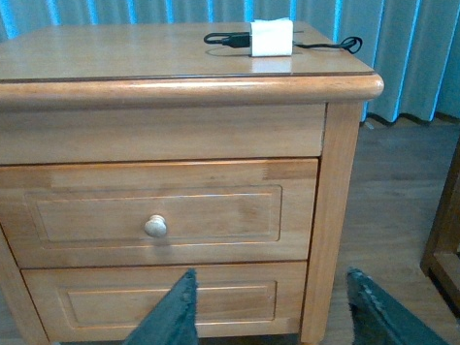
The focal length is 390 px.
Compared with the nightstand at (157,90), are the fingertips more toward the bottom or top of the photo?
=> Bottom.
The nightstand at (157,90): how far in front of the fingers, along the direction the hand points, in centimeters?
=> 29.2
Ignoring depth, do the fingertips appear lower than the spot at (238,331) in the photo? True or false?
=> False.
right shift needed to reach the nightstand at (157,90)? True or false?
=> False.
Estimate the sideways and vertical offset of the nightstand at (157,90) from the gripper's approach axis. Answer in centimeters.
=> left by 8.3, down by 3.1
